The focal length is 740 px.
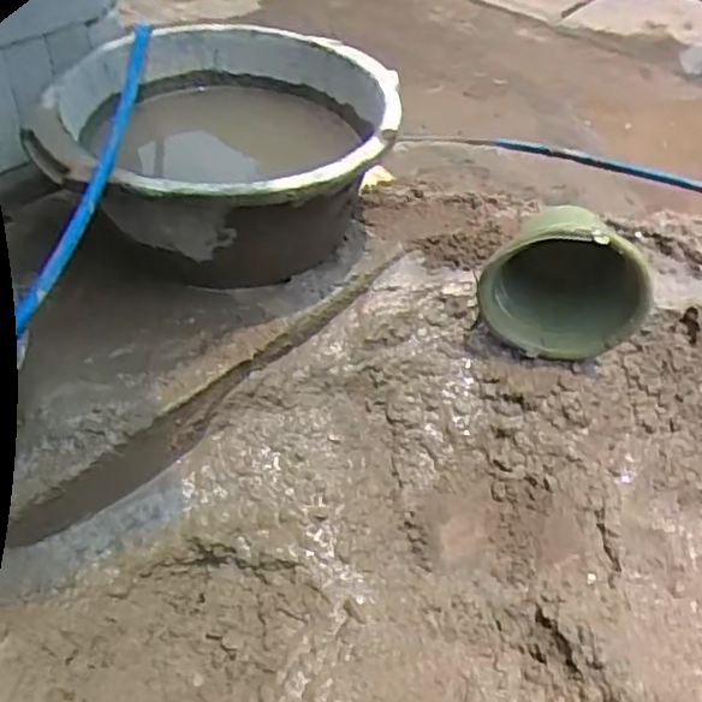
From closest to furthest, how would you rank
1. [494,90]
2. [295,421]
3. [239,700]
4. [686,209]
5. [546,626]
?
1. [239,700]
2. [546,626]
3. [295,421]
4. [686,209]
5. [494,90]

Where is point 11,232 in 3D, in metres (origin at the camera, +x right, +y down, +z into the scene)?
(-0.549, -0.191, 1.198)

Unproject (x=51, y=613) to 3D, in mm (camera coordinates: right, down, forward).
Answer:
(-370, 324, 915)

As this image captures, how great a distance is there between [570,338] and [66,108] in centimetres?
88.5

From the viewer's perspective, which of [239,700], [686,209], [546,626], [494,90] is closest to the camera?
[239,700]

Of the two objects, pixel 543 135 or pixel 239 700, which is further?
pixel 543 135

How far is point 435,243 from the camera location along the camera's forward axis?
1328mm

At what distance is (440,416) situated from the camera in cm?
122.9

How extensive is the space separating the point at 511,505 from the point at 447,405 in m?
0.19

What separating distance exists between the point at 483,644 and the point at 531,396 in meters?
0.41

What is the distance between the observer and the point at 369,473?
1.16 meters

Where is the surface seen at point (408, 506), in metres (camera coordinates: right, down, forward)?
(0.090, 0.247, 1.175)

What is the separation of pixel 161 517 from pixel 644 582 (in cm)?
71.2

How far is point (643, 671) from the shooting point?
97.8 centimetres

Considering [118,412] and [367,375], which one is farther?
[367,375]

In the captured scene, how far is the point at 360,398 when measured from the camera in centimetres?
120.8

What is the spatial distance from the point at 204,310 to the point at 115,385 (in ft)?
0.62

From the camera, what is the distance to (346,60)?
1263 mm

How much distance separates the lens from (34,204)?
122.1 cm

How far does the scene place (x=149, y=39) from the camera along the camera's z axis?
124.2 cm

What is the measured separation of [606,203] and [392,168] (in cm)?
52.1

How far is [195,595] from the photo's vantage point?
1039 mm
